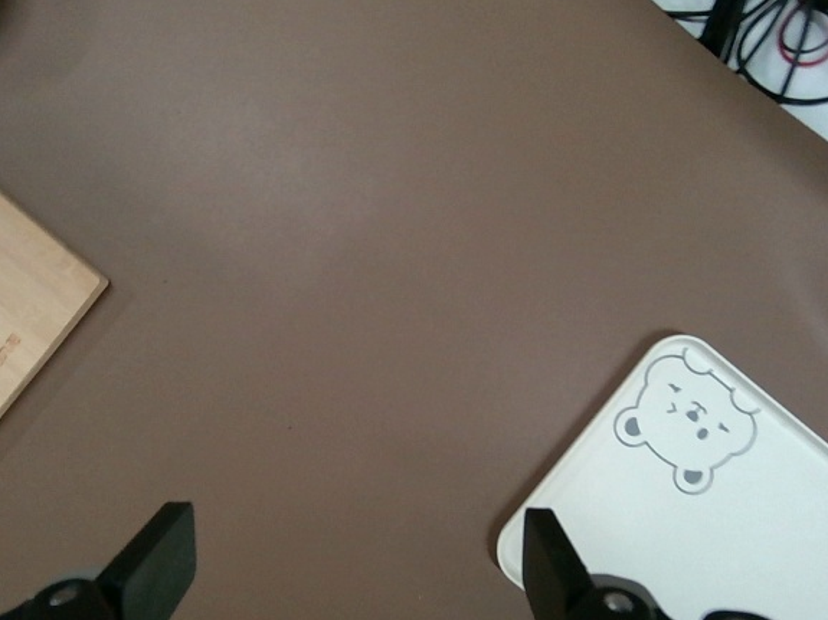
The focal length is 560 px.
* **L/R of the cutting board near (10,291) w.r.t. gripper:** Left
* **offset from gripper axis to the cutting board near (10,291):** Left by 32 centimetres, then up by 7 centimetres
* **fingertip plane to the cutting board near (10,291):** 31 centimetres
